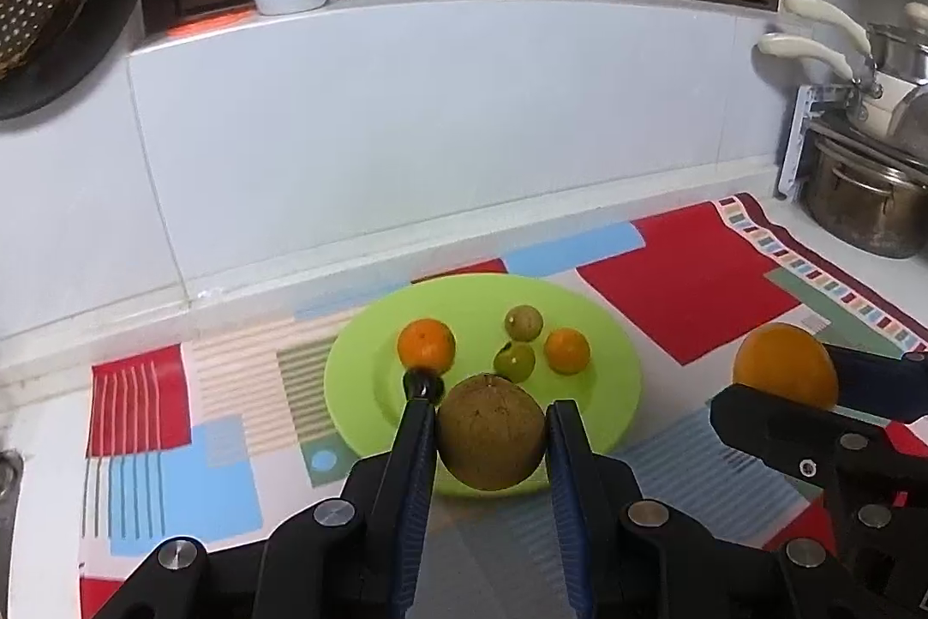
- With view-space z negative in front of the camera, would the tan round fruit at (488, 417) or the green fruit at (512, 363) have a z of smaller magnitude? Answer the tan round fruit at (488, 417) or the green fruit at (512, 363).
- the tan round fruit
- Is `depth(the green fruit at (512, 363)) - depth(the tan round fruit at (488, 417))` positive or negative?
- positive
